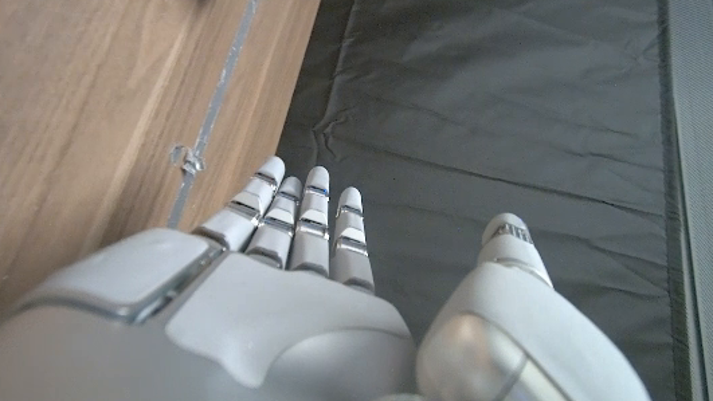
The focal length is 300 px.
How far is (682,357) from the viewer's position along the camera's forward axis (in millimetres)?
585

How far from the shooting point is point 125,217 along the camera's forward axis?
19.4cm

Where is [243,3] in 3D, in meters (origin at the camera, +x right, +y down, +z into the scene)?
(-0.111, -0.179, 0.291)

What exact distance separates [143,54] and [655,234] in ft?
2.944

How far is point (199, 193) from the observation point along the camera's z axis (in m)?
0.289

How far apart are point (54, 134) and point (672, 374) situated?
925mm

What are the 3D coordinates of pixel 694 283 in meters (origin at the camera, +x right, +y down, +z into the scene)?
(0.690, 0.157, 0.623)

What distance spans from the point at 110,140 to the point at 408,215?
0.468 metres

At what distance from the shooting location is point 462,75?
0.657 m

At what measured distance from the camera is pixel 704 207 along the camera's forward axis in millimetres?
674

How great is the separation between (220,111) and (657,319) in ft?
2.760

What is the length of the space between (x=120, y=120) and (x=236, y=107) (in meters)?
0.169

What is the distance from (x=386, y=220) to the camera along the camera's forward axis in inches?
21.95

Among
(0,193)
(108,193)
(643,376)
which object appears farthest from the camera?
(643,376)

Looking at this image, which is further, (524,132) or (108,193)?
(524,132)

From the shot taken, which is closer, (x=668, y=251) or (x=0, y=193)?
(x=0, y=193)

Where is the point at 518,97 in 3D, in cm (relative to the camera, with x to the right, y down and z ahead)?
(35.8, -21.1, 66.5)

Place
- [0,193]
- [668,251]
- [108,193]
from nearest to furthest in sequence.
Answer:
[0,193], [108,193], [668,251]

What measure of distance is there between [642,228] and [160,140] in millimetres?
858

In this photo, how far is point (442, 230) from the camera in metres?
0.569

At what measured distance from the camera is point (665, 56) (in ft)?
2.438

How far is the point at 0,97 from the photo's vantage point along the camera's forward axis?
0.111 meters

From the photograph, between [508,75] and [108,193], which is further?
[508,75]
